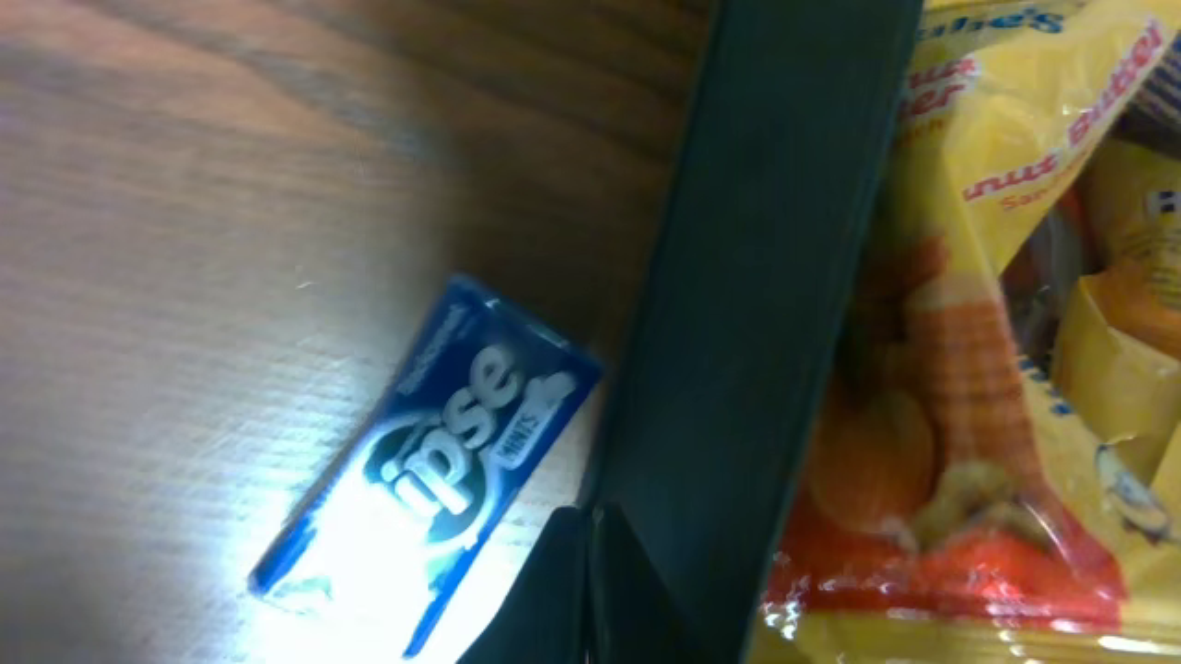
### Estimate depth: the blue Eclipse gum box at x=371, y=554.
4.7 inches

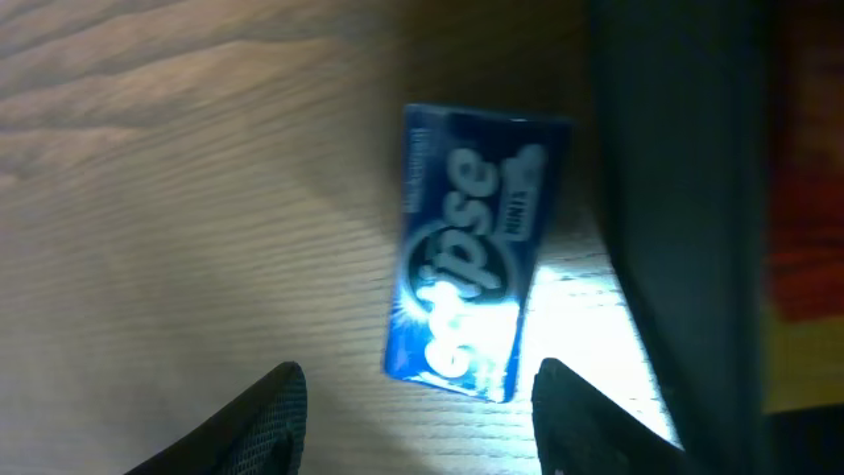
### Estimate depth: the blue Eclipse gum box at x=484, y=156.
3.8 inches

